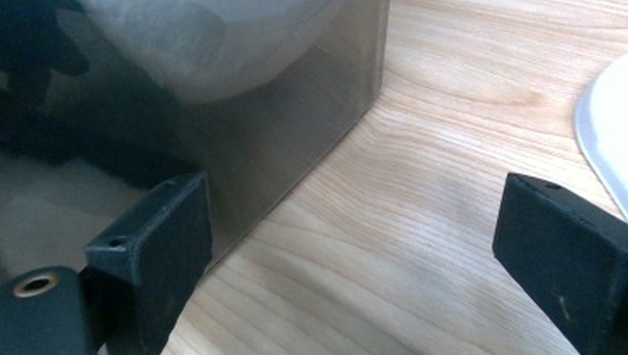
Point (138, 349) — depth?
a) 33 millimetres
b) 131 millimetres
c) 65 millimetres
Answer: c) 65 millimetres
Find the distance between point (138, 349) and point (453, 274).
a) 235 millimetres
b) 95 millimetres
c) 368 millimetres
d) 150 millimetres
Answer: b) 95 millimetres
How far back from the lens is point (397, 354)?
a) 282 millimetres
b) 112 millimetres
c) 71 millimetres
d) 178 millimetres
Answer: b) 112 millimetres
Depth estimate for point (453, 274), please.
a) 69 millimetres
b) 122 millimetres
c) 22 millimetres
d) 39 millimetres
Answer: b) 122 millimetres
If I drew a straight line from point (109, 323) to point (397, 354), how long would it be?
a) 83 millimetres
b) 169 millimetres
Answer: a) 83 millimetres
